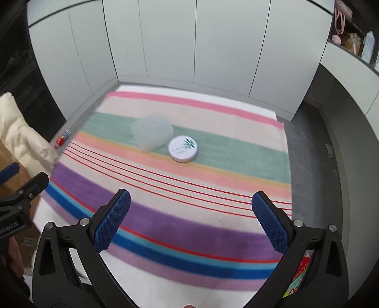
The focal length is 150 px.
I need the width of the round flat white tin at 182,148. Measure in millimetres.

I'd put it at 58mm.

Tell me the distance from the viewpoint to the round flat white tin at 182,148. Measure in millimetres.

Roughly 284mm.

